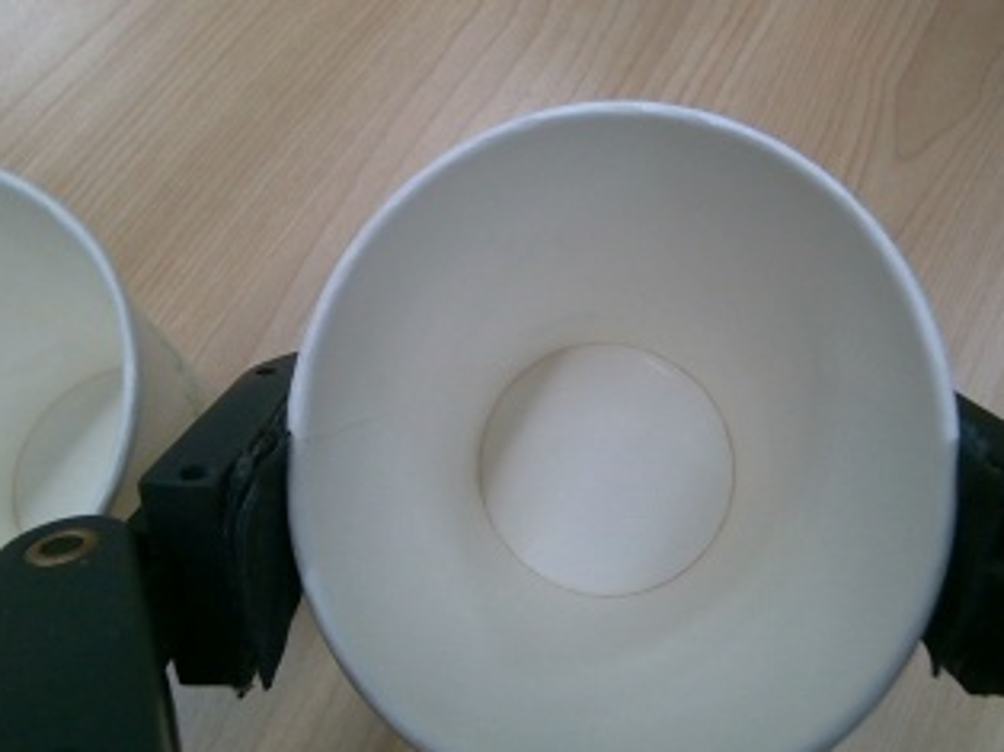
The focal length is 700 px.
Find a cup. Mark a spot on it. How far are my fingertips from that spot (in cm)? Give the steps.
Where the fingertips would meet: at (567, 396), depth ≈ 11.2 cm
Cup: at (625, 420), depth ≈ 13.7 cm
Ahead = object depth − fingertip depth = 13.7 − 11.2 = 2.5 cm
Right of the fingertips ≈ 1.4 cm
Down from the fingertips ≈ 0.5 cm
Distance = √(ahead² + right² + down²) = √(2.5² + 1.4² + 0.5²) = 2.9 cm
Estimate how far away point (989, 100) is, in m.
0.199
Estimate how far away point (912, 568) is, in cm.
7.7
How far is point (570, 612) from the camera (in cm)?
11.5
